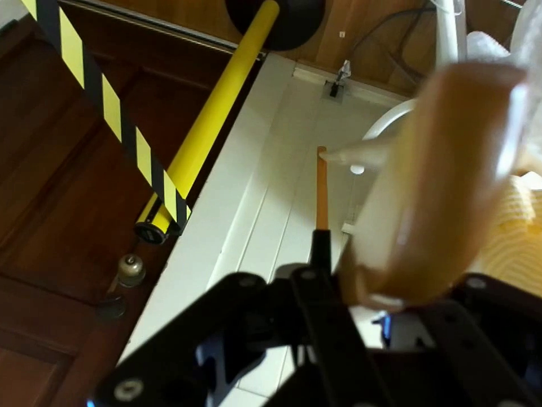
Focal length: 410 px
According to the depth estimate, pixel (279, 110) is 1.4 meters from the camera.
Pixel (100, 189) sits 1.1 meters from the camera.
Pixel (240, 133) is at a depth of 1.3 meters.
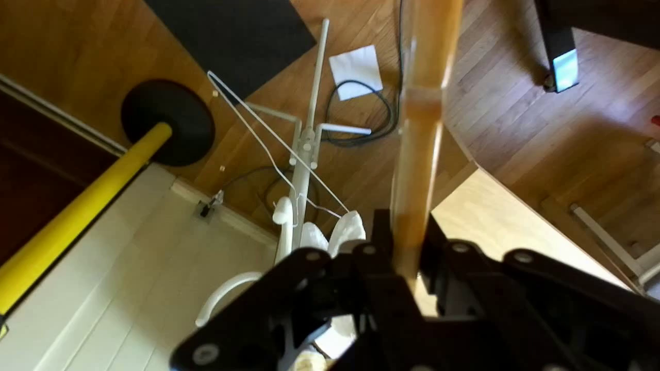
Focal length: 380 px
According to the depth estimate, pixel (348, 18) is 1.3 meters from the camera.
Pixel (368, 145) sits 1.5 meters from the camera.
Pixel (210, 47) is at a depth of 1.3 meters.
